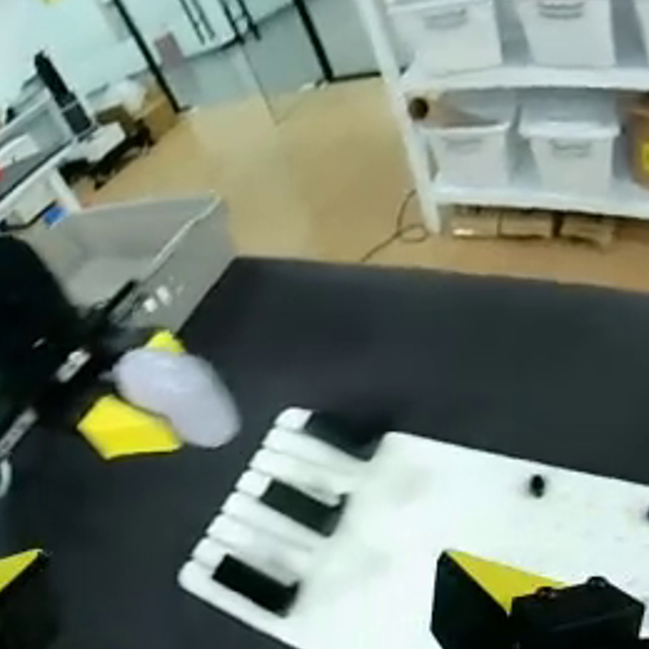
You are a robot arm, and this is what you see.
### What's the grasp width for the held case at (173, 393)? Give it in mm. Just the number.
31

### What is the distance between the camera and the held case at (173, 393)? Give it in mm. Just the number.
215

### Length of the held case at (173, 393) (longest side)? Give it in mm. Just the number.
58

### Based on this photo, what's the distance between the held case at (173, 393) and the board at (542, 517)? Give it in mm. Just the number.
223

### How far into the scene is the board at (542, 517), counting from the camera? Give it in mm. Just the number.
272

